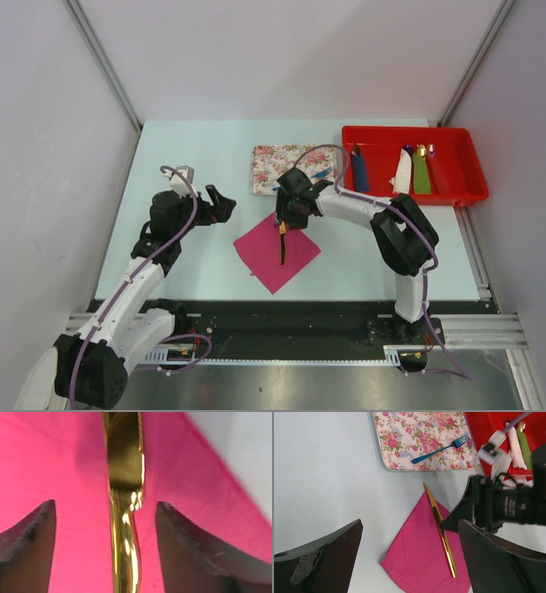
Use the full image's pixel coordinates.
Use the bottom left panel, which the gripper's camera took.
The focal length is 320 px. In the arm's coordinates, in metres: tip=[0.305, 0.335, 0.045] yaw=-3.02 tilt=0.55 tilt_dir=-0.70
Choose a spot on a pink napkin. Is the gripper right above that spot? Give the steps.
Pink napkin: at (31, 486)
Where the gripper would land: (122, 485)
Error right in the picture ≈ -0.058 m
Error up in the picture ≈ -0.014 m
Picture right, in the arm's axes = (cos(yaw), sin(yaw)) = (cos(-3.02), sin(-3.02)) = (-0.993, -0.121)
Picture up, in the arm's axes = (-sin(yaw), cos(yaw)) = (0.121, -0.993)
Move = error right × picture right + error up × picture up = -0.058 × (-0.993, -0.121) + (-0.014) × (0.121, -0.993) = (0.056, 0.021) m
New position = tip + move = (0.305, 0.335) + (0.056, 0.021) = (0.361, 0.356) m
Distance to move = √(0.056² + 0.021²) = 0.060 m
Lined up (within 0.02 m)? 0.060 ≥ 0.02, so no
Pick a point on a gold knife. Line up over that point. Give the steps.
Gold knife: at (118, 419)
Where the gripper would land: (122, 485)
Error right in the picture ≈ -0.002 m
Error up in the picture ≈ 0.035 m
Picture right, in the arm's axes = (cos(yaw), sin(yaw)) = (cos(-3.02), sin(-3.02)) = (-0.993, -0.121)
Picture up, in the arm's axes = (-sin(yaw), cos(yaw)) = (0.121, -0.993)
Move = error right × picture right + error up × picture up = -0.002 × (-0.993, -0.121) + 0.035 × (0.121, -0.993) = (0.006, -0.035) m
New position = tip + move = (0.305, 0.335) + (0.006, -0.035) = (0.311, 0.300) m
Distance to move = √(0.006² + (-0.035)²) = 0.036 m
Lined up to begin with (within 0.02 m)? 0.036 ≥ 0.02, so no
